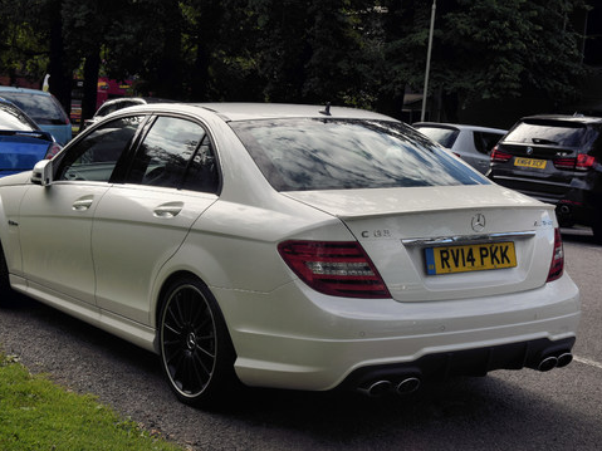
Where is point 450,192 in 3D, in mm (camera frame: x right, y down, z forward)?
(730, -160, 4521)

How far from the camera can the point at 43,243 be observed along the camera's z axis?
19.5 ft

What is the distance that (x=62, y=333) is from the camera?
6.06 m

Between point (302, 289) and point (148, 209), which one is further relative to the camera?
point (148, 209)

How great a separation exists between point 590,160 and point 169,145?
9399 millimetres

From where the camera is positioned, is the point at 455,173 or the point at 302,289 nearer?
the point at 302,289

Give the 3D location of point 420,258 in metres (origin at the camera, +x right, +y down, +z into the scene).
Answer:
(0.53, 0.14, 4.10)

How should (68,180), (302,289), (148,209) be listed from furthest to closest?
(68,180) → (148,209) → (302,289)

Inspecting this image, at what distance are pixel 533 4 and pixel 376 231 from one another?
3093cm

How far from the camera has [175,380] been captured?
4.69 m

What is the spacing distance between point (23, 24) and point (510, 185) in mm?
34771

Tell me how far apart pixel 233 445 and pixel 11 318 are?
9.32ft

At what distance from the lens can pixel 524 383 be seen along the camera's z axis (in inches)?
212

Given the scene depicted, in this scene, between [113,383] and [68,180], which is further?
[68,180]

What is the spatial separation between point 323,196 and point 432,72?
98.3 feet

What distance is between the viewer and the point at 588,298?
27.6ft

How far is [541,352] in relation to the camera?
440 cm

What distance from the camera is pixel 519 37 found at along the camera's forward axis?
32.1 metres

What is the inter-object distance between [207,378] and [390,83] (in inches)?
1218

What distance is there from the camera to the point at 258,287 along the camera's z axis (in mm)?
4081

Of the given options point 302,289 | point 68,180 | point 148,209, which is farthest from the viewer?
point 68,180

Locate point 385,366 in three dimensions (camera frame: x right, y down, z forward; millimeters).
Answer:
(360, 602, 3958)

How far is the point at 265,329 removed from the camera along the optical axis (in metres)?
4.08
